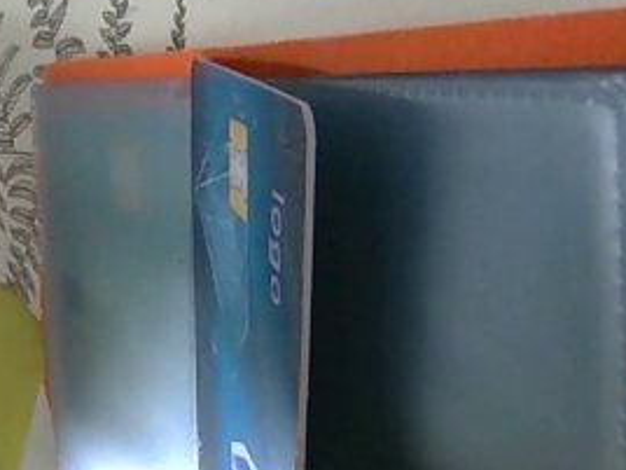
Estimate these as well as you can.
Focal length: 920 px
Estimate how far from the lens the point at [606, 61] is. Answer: 83 millimetres.
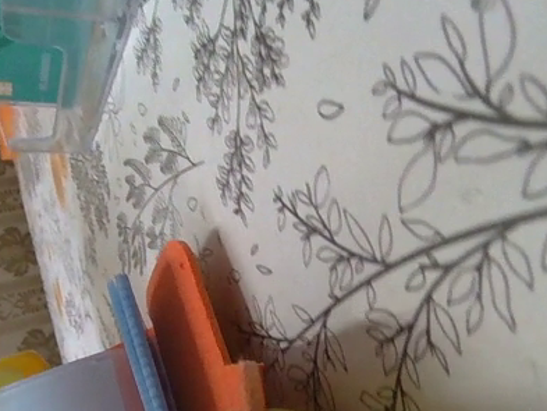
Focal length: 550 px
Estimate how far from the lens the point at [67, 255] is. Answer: 361 millimetres.
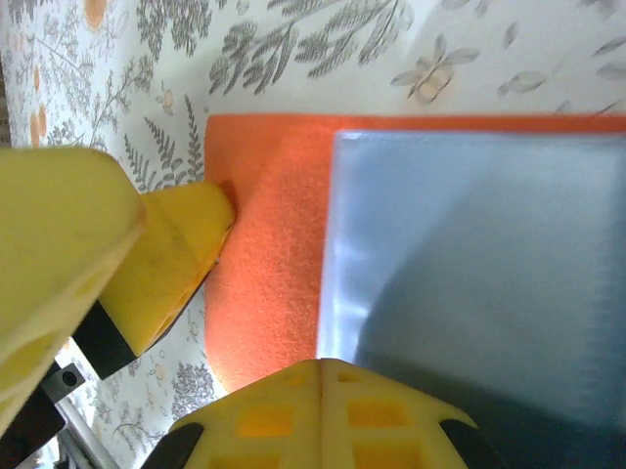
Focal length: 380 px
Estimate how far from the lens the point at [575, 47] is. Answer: 65 millimetres.
